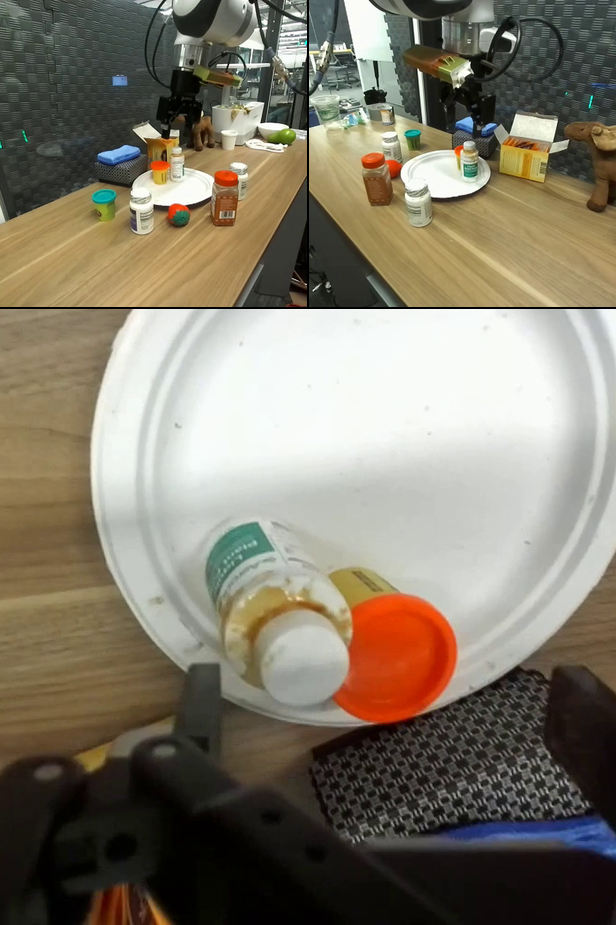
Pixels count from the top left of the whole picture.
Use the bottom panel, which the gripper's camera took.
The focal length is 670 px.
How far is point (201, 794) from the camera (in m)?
0.102
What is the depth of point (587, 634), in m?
0.324
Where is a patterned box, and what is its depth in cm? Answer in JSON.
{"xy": [450, 761], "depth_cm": 28.0}
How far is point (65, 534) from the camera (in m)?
0.263
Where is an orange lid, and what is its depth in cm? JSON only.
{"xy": [396, 654], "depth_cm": 24.5}
